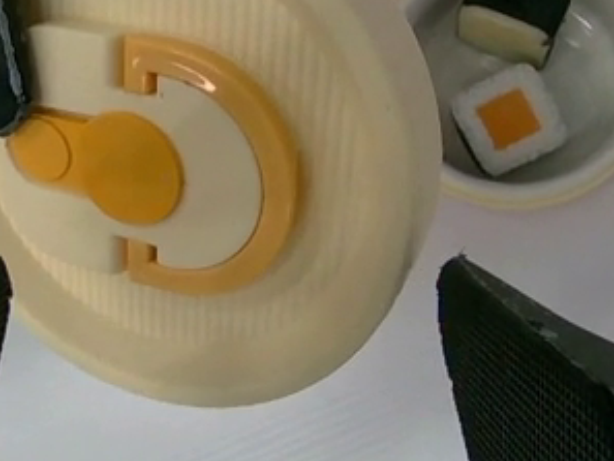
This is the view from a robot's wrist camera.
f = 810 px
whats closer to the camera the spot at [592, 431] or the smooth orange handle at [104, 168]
Comparing the spot at [592, 431] and the smooth orange handle at [104, 168], the smaller distance from the camera belongs to the spot at [592, 431].
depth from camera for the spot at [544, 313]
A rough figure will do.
The spot at [544, 313] is at a depth of 12 centimeters.
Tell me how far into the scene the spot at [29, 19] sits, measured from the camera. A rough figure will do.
The distance between the lens and the spot at [29, 19] is 16 centimeters.
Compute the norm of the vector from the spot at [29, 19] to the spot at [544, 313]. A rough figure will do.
The Euclidean distance from the spot at [29, 19] to the spot at [544, 313] measures 11 centimeters.
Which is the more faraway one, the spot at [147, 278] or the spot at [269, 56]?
Ranking the spot at [147, 278] and the spot at [269, 56] by depth, the farther comes out as the spot at [147, 278].
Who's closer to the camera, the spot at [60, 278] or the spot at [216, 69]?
Depth-wise, of the spot at [60, 278] and the spot at [216, 69], the nearer is the spot at [216, 69].
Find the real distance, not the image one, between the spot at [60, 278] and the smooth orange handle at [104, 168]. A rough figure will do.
The vector from the spot at [60, 278] to the smooth orange handle at [104, 168] has a length of 4 centimeters.
